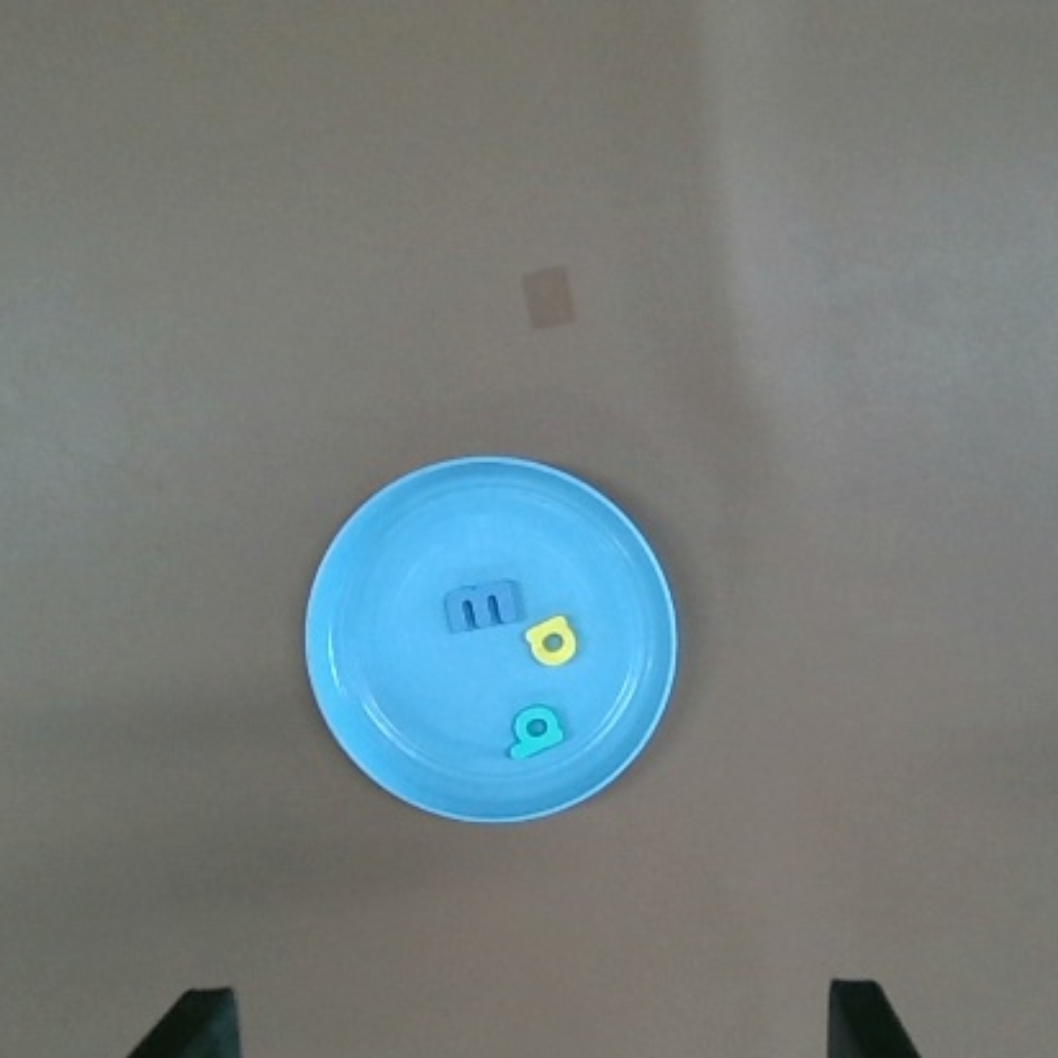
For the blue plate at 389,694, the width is 7.9 inches.
